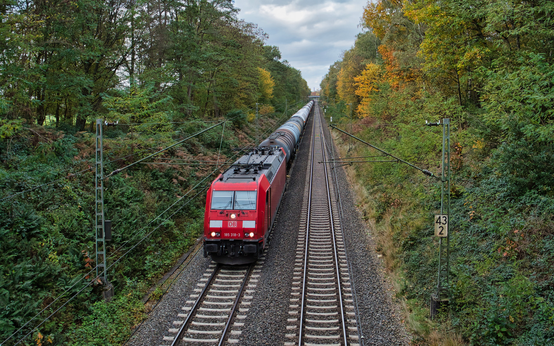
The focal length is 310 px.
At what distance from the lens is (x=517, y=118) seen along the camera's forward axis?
1102 centimetres

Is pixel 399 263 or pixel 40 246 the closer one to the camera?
pixel 40 246

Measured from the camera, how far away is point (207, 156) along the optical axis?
77.5ft

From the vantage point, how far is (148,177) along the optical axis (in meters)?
16.8

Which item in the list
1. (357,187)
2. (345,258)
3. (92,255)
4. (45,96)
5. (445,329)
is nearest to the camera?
(445,329)

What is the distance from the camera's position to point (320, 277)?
11.5 m

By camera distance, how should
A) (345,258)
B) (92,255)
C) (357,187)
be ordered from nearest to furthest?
(92,255) < (345,258) < (357,187)

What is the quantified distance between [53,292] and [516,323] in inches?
483

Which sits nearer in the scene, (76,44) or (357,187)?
(76,44)

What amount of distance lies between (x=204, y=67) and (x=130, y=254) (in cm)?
1873

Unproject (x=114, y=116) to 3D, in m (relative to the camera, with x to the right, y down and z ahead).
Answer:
(-8.21, -2.88, 15.76)

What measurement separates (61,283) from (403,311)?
33.9ft

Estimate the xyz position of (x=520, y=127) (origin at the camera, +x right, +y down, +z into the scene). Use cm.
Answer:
(850, -159, 1088)

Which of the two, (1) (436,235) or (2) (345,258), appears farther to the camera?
(2) (345,258)

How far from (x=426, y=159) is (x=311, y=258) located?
8.01 meters

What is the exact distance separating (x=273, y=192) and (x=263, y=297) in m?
5.39

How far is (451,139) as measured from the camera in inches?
605

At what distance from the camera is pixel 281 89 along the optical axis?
71062mm

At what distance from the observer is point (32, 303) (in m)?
8.15

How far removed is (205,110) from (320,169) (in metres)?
15.7

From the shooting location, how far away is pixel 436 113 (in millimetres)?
16219

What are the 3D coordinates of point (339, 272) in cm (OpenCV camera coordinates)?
(230, 371, 1155)

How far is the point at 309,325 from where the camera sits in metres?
8.95
